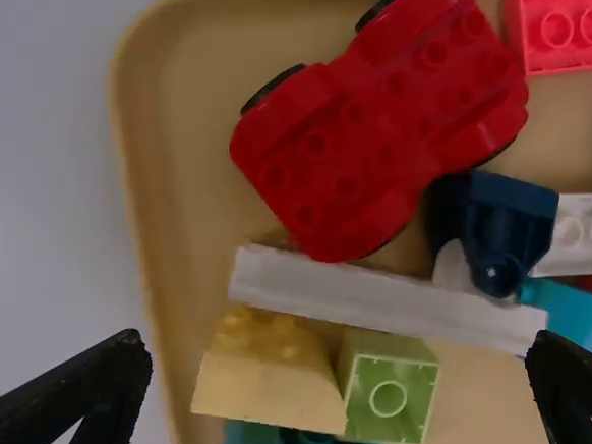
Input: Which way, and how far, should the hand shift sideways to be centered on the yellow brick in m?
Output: 0.020 metres to the left
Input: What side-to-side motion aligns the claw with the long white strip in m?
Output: 0.015 metres to the right
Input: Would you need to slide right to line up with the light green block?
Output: Yes
